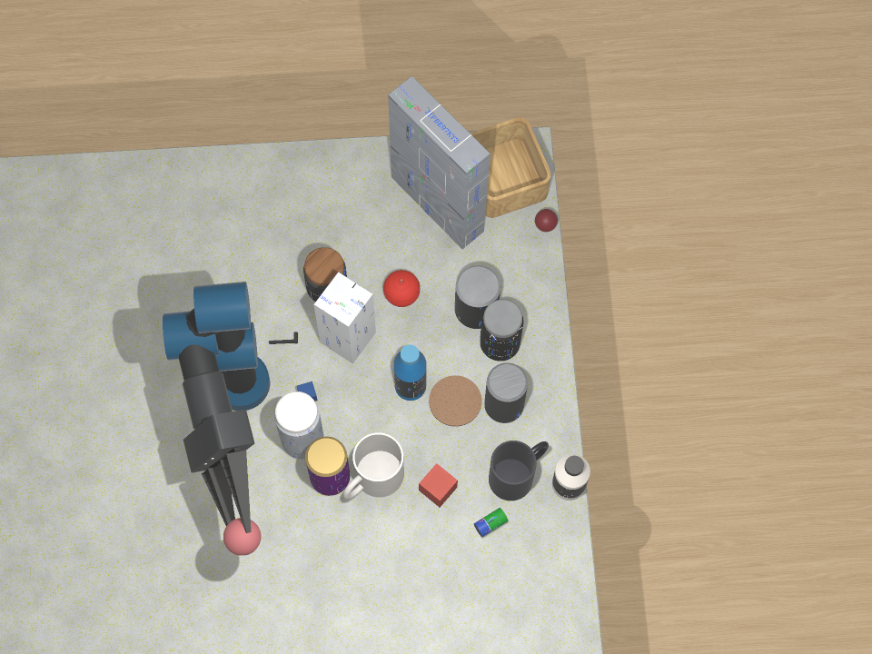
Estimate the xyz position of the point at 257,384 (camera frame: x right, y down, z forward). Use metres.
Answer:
(-0.294, 0.095, 2.837)

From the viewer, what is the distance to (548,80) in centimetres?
411.1

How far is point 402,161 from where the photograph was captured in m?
2.90

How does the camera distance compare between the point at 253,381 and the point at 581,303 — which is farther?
the point at 581,303

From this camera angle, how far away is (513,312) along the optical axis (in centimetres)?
278.9

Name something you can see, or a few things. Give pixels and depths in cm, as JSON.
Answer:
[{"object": "block", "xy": [438, 485], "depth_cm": 276.9}, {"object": "battery", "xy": [490, 522], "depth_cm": 276.7}]

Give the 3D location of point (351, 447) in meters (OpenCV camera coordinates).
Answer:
(-0.138, 0.198, 2.836)

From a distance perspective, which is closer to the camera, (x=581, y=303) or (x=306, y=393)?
(x=306, y=393)

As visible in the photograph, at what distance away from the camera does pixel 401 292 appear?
2.88 meters

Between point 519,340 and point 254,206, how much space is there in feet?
1.74

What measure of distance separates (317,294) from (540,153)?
0.45m

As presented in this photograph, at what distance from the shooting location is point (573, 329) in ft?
12.76

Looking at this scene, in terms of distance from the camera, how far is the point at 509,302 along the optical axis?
2.79 metres

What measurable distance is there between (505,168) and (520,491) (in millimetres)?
598

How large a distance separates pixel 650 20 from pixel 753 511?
4.046ft

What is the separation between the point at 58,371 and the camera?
287.9 centimetres

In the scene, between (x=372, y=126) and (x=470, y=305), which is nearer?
(x=470, y=305)

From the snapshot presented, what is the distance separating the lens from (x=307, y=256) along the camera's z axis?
285.2 cm
